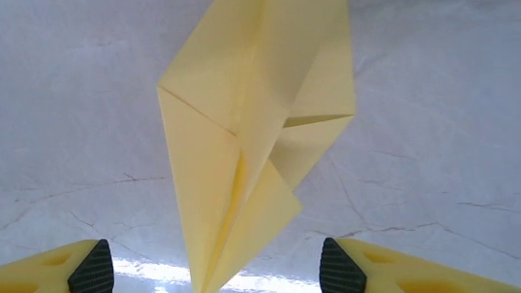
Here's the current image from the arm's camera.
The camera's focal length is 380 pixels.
sideways move needed to align with the paper at (256, 93)? Round it.
Best guess: 0.02 m right.
